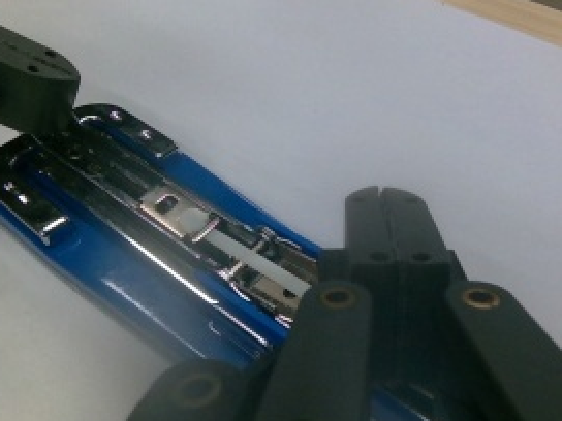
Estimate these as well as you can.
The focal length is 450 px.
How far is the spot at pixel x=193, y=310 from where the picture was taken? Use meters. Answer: About 0.131 m
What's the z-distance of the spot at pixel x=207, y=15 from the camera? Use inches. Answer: About 10.3 in
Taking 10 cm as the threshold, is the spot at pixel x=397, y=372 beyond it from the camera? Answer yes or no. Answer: No
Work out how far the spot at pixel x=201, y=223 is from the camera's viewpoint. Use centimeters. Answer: About 13.4 cm
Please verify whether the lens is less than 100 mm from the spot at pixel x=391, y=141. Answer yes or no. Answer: No
